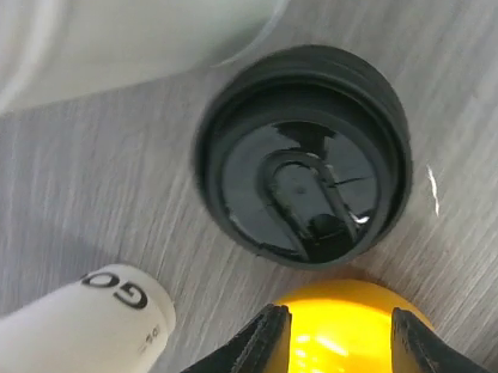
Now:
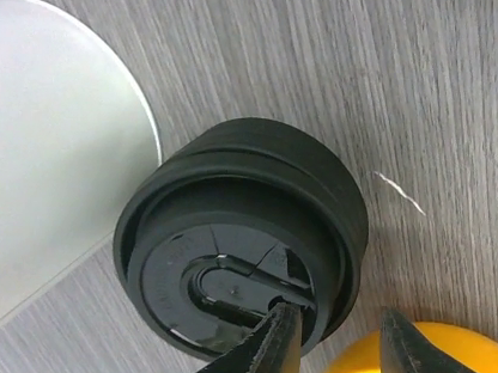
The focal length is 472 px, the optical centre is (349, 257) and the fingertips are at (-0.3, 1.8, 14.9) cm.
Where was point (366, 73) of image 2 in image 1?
[477, 97]
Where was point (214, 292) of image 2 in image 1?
[284, 184]
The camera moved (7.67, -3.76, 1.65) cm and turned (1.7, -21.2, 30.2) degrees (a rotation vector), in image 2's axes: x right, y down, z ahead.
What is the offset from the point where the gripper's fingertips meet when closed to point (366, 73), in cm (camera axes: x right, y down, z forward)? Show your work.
In image 1: (477, 97)
Lens distortion: small
Without the rotation = (477, 97) rotated by (-1.7, 21.2, -30.2) degrees = (565, -7)
Disparity in x = 565 - 366 = 199 px
Pixels from centre = 565 - 349 = 216 px
Depth = (focal length * move right - pixels from centre * move ahead) / disparity = (472 * 7.67 - 216 * 1.65) / 199 = (3620.24 - 356.4) / 199 = 3263.84 / 199 = 16.4 cm
Right of the camera = (x - centre x) * depth / focal length = (366 - 349) * 16.4 / 472 = 0.6 cm
Down from the camera = (y - centre y) * depth / focal length = (73 - 257) * 16.4 / 472 = -6.4 cm
Offset = (right, down, depth) - fingertips = (0.6, -6.4, 16.4) - (-0.3, 1.8, 14.9) = (0.9, -8.2, 1.5) cm
Between the fingers? no
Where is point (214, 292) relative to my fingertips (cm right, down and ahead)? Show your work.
In image 1: (284, 184)
Lens distortion: small
Without the rotation = (284, 184) rotated by (-1.7, 21.2, -30.2) degrees = (428, 195)
Disparity in x = 428 - 214 = 214 px
Pixels from centre = 428 - 349 = 79 px
Depth = (focal length * move right - pixels from centre * move ahead) / disparity = (472 * 7.67 - 79 * 1.65) / 214 = (3620.24 - 130.35) / 214 = 3489.89 / 214 = 16.3 cm
Right of the camera = (x - centre x) * depth / focal length = (214 - 349) * 16.3 / 472 = -4.7 cm
Down from the camera = (y - centre y) * depth / focal length = (292 - 257) * 16.3 / 472 = 1.2 cm
Offset = (right, down, depth) - fingertips = (-4.7, 1.2, 16.3) - (-0.3, 1.8, 14.9) = (-4.4, -0.6, 1.4) cm
Between the fingers? maybe
